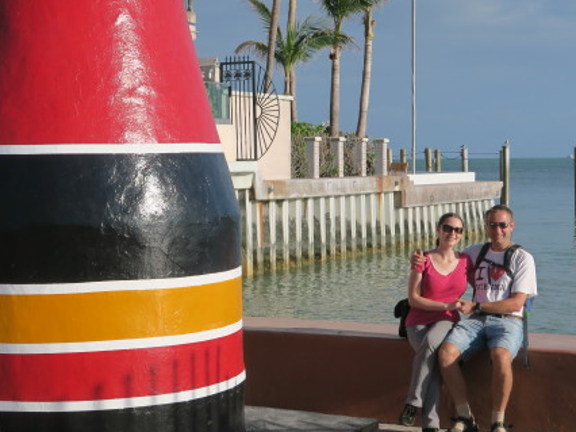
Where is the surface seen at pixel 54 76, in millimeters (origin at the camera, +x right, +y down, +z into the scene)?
(-1173, -701, 5999)

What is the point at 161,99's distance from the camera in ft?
20.3

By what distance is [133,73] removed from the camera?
20.2ft

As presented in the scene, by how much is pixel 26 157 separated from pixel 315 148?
2909cm

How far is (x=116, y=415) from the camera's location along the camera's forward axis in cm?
587

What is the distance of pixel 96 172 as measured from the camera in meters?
5.92

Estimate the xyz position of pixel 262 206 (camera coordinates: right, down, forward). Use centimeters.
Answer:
(-63, -24, 3025)

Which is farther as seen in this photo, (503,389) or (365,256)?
(365,256)

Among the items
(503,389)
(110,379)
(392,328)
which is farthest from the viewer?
(392,328)

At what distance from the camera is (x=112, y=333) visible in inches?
229

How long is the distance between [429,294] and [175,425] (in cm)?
212

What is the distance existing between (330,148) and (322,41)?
26.4 ft

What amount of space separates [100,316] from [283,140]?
2767 centimetres

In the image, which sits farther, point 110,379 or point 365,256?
point 365,256

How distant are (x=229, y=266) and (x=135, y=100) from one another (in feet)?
3.32

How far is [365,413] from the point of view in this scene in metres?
7.92

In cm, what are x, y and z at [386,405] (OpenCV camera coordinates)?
(64, 123, 788)

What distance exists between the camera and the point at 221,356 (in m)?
6.30

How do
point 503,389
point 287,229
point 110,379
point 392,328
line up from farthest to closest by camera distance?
1. point 287,229
2. point 392,328
3. point 503,389
4. point 110,379

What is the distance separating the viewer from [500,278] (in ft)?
24.6

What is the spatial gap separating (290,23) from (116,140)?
128ft

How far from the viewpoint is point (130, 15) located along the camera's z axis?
6221 mm

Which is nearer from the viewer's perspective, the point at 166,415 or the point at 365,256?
the point at 166,415
